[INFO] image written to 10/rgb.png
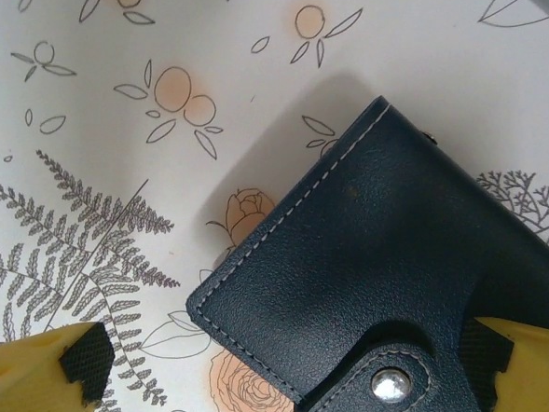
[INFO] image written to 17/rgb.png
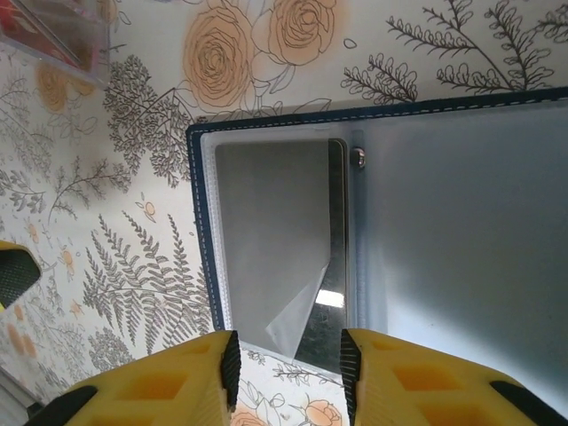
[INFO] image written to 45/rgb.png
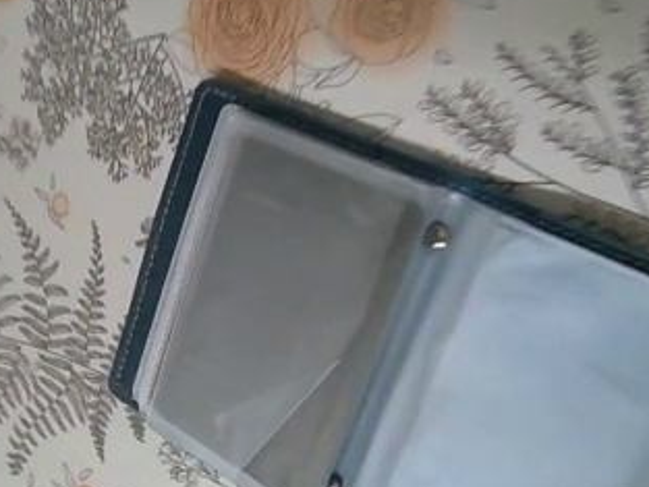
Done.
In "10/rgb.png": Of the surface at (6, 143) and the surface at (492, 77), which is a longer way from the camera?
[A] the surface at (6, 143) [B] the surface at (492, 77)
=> [A]
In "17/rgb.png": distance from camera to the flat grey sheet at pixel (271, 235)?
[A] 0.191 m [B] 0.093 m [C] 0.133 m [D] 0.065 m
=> [C]
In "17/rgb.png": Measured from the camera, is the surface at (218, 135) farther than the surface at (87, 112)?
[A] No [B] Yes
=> [A]
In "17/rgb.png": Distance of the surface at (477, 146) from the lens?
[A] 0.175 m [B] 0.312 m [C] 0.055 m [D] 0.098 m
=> [D]
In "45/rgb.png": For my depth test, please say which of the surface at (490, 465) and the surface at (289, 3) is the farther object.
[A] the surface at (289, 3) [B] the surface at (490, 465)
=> [A]
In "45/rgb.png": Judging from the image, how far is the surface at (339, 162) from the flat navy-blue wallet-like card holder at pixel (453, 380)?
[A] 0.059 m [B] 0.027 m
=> [A]
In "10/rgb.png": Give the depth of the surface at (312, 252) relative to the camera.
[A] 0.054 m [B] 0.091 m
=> [B]
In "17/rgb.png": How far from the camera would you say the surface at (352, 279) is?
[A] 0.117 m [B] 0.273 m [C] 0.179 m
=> [A]
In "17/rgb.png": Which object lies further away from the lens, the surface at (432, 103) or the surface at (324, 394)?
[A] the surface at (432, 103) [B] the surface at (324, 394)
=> [B]
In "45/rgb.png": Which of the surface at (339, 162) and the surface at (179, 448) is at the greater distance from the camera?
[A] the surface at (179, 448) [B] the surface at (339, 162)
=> [A]
